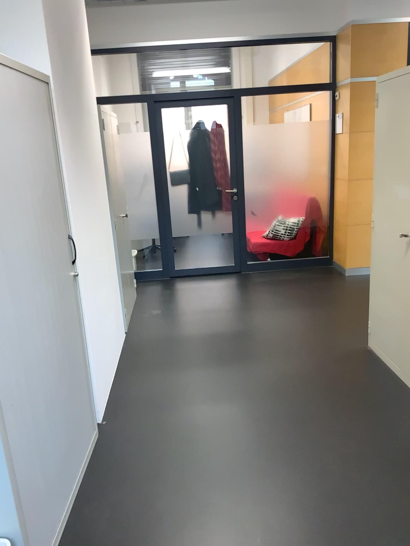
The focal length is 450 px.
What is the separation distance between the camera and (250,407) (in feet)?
8.95

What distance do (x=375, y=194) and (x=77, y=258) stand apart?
2.01 meters

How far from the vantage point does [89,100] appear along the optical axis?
2.98 meters

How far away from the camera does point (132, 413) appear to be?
8.97 ft

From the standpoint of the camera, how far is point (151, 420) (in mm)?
2656

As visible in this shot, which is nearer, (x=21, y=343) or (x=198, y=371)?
(x=21, y=343)

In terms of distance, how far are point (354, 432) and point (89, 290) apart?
168 cm

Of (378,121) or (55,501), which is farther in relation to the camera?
(378,121)

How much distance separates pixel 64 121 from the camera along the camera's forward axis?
254 centimetres

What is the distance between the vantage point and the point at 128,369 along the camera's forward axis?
10.9 feet

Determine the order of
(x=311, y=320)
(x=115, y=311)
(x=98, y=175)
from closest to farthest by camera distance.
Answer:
(x=98, y=175) < (x=115, y=311) < (x=311, y=320)

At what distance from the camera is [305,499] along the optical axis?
200cm

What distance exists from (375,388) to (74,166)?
226 centimetres

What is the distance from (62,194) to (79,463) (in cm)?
132

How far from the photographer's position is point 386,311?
2957mm

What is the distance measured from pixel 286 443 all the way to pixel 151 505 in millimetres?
764

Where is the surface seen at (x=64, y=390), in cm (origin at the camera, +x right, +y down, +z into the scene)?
(-64, 56, 206)

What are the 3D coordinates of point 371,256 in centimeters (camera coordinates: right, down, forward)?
(119, -8, 323)

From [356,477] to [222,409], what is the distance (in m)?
0.87

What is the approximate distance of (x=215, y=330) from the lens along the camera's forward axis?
391cm

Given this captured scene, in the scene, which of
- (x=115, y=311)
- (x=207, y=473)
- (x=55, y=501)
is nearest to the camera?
(x=55, y=501)

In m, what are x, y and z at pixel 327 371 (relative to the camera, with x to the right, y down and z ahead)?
(0.83, 0.71, 3.09)

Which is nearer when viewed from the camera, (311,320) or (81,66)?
(81,66)
